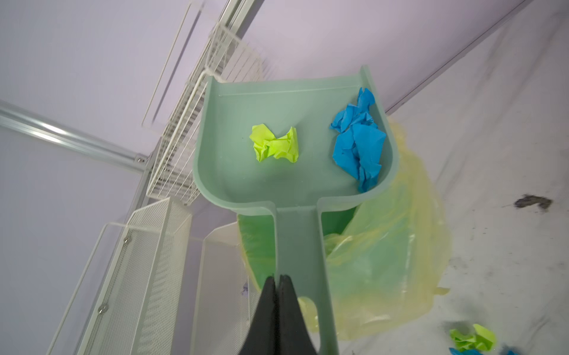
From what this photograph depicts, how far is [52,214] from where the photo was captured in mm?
371

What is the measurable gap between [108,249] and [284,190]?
43.7cm

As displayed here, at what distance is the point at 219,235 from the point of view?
514 millimetres

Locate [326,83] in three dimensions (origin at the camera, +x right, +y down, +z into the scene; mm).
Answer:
(44, -80, 186)

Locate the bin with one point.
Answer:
[254,245]

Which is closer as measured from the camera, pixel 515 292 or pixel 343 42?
pixel 515 292

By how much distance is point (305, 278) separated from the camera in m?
0.10

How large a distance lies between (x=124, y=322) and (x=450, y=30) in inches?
30.79

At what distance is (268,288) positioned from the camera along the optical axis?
0.08m

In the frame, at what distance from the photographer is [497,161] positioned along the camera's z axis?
12.21 inches

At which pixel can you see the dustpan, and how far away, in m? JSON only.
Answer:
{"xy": [277, 101], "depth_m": 0.184}

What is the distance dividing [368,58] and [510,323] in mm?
443

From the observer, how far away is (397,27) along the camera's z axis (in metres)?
0.37

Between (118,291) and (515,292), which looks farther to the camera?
(118,291)

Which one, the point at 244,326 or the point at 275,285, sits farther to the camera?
the point at 244,326

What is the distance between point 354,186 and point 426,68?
453 mm

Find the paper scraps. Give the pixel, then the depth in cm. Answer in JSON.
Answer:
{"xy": [275, 147], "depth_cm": 16.2}

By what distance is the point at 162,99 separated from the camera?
0.41 meters

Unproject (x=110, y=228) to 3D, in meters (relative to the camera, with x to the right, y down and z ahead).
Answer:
(-0.349, 0.104, 0.415)

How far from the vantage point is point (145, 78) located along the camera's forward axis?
14.92 inches
